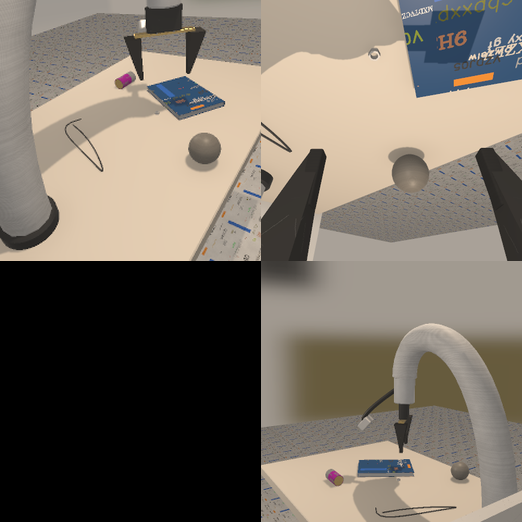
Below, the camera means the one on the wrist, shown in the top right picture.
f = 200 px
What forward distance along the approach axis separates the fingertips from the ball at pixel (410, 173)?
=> around 5.9 centimetres
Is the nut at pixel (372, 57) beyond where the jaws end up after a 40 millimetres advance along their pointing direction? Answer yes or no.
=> yes
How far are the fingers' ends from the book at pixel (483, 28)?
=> around 11.4 centimetres
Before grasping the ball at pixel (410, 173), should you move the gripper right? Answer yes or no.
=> yes
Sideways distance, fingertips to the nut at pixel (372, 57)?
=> left 2.1 centimetres
